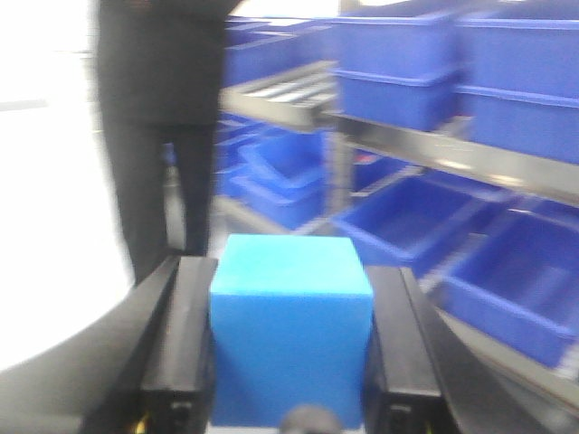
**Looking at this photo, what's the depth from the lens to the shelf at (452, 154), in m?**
approximately 1.151 m

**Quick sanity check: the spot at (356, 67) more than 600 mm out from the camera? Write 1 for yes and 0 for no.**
1

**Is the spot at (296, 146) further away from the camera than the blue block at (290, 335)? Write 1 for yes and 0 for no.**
1

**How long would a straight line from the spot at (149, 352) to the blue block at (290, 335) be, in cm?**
approximately 2.9 cm

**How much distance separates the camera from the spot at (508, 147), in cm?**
approximately 105.4 cm

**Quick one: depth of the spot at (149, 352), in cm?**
approximately 8.5 cm

